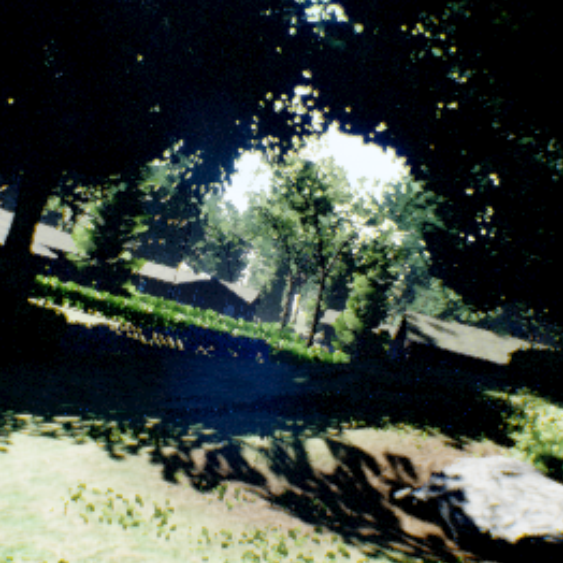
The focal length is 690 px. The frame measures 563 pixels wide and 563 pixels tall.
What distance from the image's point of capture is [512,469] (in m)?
12.9

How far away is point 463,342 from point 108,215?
38015 mm

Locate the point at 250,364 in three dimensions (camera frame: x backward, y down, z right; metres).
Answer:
(-29.95, 3.52, -1.50)

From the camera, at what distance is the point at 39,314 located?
24.0 meters

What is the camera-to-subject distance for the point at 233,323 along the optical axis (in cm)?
7821

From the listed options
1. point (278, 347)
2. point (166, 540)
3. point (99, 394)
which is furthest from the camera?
point (278, 347)

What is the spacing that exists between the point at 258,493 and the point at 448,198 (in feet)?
115

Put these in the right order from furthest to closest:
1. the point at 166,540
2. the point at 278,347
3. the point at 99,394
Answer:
the point at 278,347 > the point at 99,394 > the point at 166,540

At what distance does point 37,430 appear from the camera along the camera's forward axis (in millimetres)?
12128

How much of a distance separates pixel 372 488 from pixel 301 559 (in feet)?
13.4

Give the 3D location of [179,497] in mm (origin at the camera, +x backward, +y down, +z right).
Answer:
(-9750, 3029, -1491)

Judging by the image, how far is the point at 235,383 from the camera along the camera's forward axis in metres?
23.1

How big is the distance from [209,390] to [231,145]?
889 inches

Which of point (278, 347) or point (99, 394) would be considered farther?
point (278, 347)

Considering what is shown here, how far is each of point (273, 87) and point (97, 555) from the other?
32673mm

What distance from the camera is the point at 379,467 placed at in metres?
13.3

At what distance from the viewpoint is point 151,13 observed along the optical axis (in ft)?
121

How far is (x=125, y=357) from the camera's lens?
28735 millimetres

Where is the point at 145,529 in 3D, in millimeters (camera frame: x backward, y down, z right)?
(-8117, 2907, -1648)

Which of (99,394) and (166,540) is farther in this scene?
(99,394)

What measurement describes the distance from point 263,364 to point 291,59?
15962 millimetres

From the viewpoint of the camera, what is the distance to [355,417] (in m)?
16.0
